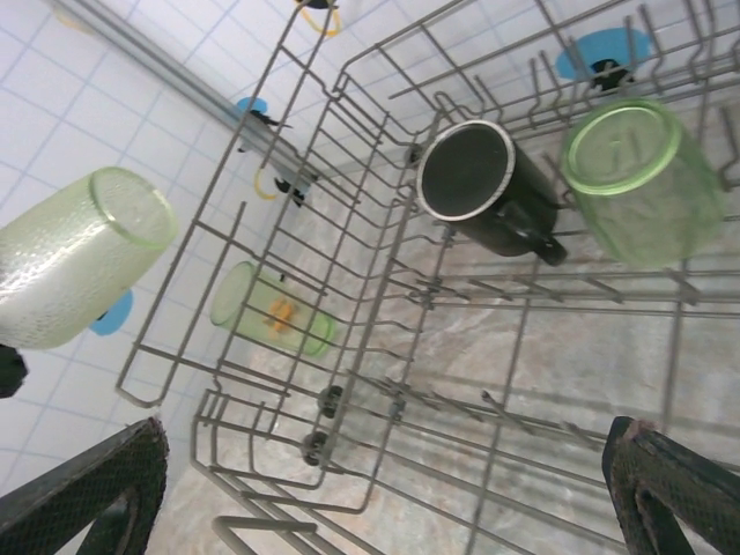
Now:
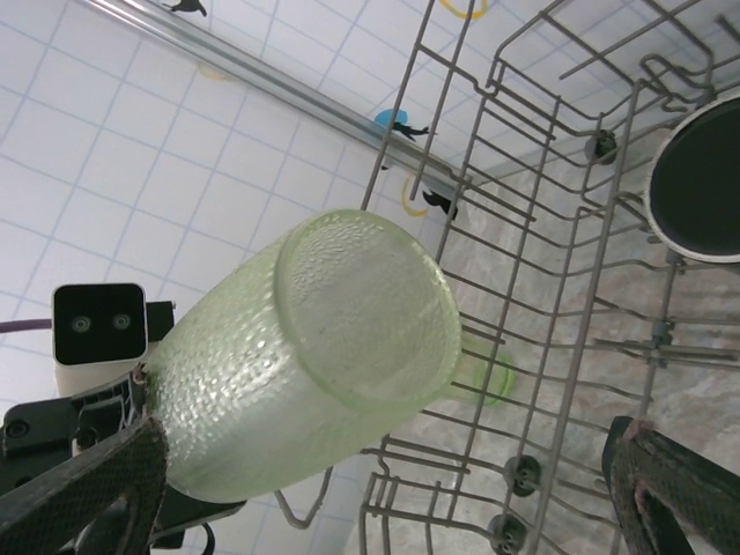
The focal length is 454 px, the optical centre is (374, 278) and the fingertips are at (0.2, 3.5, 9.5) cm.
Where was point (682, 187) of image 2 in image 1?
[439, 174]
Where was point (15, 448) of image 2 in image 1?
out of view
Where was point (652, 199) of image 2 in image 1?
[423, 180]
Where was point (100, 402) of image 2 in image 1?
out of view
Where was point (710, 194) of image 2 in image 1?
[453, 180]
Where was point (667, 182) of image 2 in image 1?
[433, 168]
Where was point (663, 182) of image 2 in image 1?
[430, 168]
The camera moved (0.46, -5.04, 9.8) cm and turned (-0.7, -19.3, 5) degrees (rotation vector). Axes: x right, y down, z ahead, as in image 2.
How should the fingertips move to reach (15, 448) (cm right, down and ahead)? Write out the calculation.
In image 1: out of view, so can't triangulate
Depth by eye: about 18.6 cm
Right of the camera: about -14.9 cm
Down from the camera: about 7.1 cm
Offset = (right, down, depth) - fingertips = (-14.9, 7.1, 18.6) - (0.2, 3.5, 9.5) = (-15.1, 3.6, 9.1) cm
Would closing now pinch that exact spot? no
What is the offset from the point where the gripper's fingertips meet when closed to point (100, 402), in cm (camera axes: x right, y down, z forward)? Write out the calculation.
In image 1: out of view, so can't triangulate
Depth by eye: about 18.1 cm
Right of the camera: about -11.1 cm
Down from the camera: about 5.0 cm
Offset = (right, down, depth) - fingertips = (-11.1, 5.0, 18.1) - (0.2, 3.5, 9.5) = (-11.3, 1.5, 8.6) cm
Would closing now pinch that exact spot? no
